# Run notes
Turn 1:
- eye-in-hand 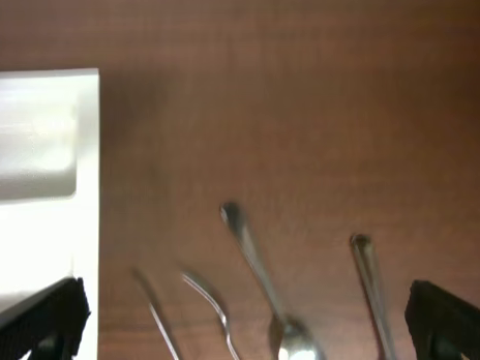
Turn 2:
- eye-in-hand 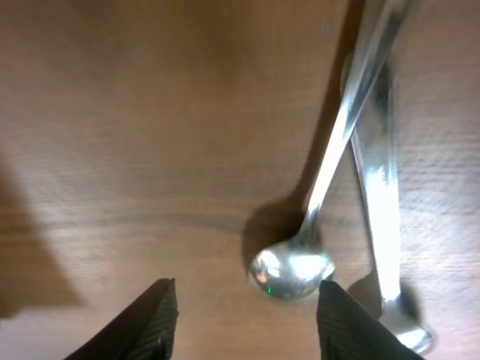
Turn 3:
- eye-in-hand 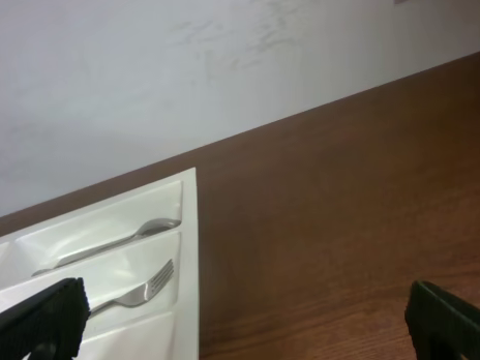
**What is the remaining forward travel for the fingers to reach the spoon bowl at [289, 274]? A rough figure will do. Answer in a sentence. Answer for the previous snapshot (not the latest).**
Counting only the direction the gripper points, the spoon bowl at [289, 274] is ahead of the jaw tips by 7 cm.

